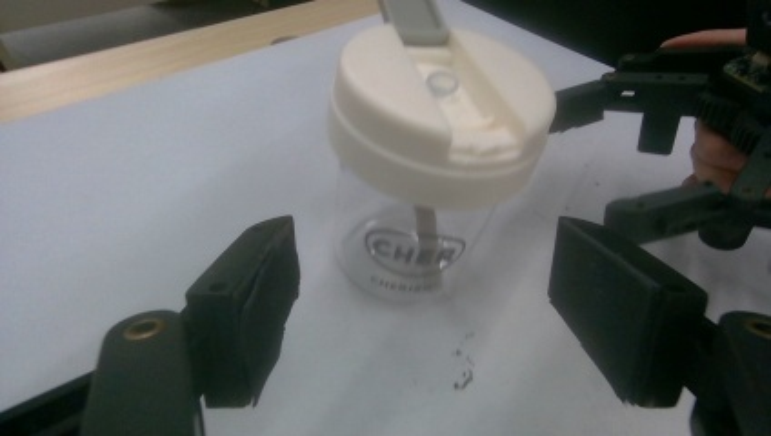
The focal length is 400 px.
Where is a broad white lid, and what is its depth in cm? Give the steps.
Pixel: (442, 113)
Endpoints: (332, 90), (544, 143)
Apparent span = sqrt((544 - 332)**2 + (143 - 90)**2) = 219 px
Actual span ~ 7.4 cm
Depth = focal length * actual span / apparent span = 400 * 7.4 / 219 = 13.5 cm
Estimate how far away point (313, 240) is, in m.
0.225
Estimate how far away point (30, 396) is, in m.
0.154
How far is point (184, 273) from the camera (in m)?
0.199
